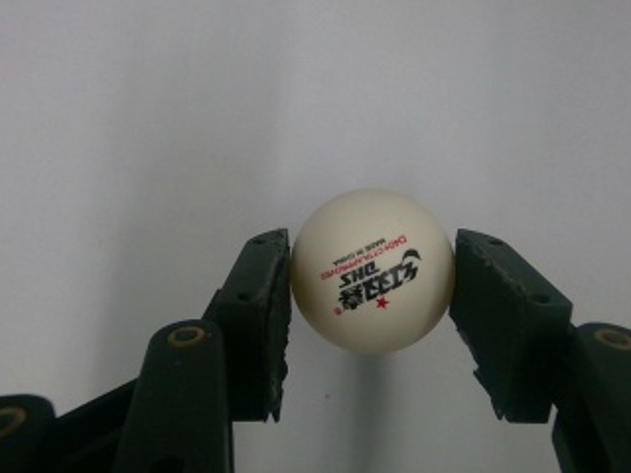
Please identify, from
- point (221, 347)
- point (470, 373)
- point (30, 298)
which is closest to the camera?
point (221, 347)

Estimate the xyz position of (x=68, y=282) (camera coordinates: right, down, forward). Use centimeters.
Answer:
(-9.6, 1.8, 17.0)

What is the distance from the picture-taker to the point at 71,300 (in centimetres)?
16.9

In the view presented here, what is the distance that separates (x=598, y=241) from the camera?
14.4 cm

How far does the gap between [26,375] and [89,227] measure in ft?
0.200

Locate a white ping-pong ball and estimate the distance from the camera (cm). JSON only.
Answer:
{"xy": [373, 270], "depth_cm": 7.6}

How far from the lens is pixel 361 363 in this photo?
0.494 feet

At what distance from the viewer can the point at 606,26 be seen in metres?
0.151

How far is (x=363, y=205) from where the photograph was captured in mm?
84

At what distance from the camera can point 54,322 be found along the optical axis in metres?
0.169

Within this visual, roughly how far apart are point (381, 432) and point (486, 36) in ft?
0.490

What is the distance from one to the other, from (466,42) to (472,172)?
0.050 m

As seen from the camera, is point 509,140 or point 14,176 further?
point 14,176

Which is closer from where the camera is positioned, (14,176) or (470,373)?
(470,373)

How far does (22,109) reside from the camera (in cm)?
18.1

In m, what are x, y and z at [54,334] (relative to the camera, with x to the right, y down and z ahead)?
(-0.100, 0.038, 0.168)

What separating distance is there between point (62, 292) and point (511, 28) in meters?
0.199

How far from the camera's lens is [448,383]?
0.478ft
